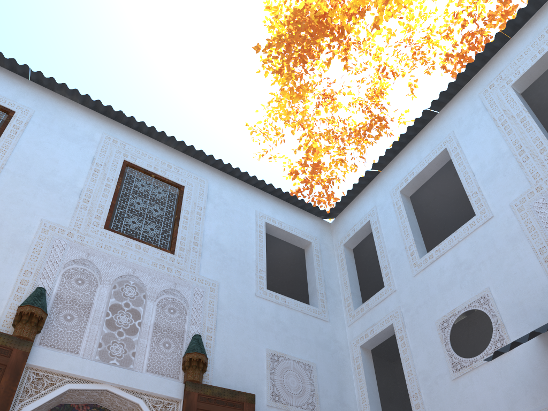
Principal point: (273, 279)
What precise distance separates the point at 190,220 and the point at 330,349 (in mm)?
1907

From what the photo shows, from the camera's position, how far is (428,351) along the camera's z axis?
3.94 m

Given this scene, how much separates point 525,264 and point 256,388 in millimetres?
2291

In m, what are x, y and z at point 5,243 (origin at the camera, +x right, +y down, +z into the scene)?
(-1.97, -0.26, 3.43)

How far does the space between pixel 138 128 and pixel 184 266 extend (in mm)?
1813

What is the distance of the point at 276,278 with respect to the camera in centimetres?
691

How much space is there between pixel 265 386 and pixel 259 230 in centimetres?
186

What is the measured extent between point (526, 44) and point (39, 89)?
452cm

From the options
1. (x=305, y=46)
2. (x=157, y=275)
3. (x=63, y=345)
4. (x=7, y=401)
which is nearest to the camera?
(x=7, y=401)

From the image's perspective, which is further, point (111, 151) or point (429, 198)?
point (429, 198)

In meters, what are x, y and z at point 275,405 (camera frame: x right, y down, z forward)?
(0.01, 1.06, 3.94)

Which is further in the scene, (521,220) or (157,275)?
(157,275)

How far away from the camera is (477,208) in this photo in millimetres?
3989

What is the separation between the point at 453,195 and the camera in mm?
5778

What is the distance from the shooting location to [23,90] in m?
4.40

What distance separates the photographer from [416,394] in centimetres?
390

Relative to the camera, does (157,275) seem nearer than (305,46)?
Yes

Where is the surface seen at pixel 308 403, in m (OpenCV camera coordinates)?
(0.31, 1.10, 4.15)

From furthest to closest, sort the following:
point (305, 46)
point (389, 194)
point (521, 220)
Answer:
point (305, 46) → point (389, 194) → point (521, 220)

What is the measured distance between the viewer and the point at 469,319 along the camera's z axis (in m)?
7.76

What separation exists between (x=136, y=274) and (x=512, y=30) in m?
4.07

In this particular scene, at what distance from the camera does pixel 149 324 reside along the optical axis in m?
3.71

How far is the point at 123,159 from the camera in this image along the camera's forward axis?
461 centimetres
